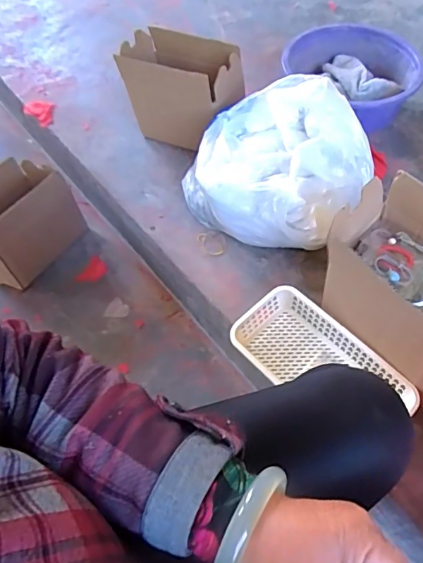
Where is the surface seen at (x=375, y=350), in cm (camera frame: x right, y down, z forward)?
(23.5, 9.8, 61.7)

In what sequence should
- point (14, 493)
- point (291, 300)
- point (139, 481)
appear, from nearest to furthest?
point (14, 493), point (139, 481), point (291, 300)

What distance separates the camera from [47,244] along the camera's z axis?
1.079m

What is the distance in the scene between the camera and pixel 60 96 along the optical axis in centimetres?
113.1

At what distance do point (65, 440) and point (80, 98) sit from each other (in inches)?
38.76

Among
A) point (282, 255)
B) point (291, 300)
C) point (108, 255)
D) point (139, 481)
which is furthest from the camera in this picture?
point (108, 255)

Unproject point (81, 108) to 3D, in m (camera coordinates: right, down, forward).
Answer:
(-0.279, -0.394, 1.092)

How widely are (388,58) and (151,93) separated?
53.2cm

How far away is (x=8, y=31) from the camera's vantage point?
134.0 centimetres

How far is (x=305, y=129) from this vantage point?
0.762 meters

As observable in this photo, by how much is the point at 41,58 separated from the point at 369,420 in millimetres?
1239

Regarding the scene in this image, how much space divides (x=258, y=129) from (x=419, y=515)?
2.112 feet

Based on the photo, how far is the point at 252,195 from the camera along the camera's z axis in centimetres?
69.1

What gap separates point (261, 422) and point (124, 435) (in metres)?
0.153

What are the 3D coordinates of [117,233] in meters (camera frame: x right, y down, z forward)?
(-0.200, -0.112, 1.091)

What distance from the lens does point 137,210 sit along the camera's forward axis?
2.976 ft

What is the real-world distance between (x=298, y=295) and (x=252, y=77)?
0.664 meters

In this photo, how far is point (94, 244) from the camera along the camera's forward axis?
112.3cm

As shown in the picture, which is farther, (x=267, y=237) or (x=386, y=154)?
(x=386, y=154)

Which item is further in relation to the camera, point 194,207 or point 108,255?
point 108,255

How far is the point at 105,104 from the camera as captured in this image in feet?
3.470

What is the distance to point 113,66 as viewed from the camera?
1091 mm

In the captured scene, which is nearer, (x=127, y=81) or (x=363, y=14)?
(x=127, y=81)
